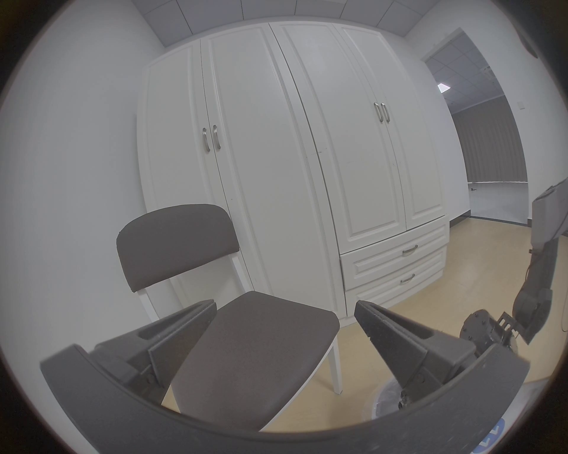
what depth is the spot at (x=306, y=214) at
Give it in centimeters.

60.8

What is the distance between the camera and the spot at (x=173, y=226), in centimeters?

40.2

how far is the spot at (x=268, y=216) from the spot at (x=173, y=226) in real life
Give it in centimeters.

33.8

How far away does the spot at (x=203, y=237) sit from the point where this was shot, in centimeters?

46.7

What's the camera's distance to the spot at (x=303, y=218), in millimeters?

609

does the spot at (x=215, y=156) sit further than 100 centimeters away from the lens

No.

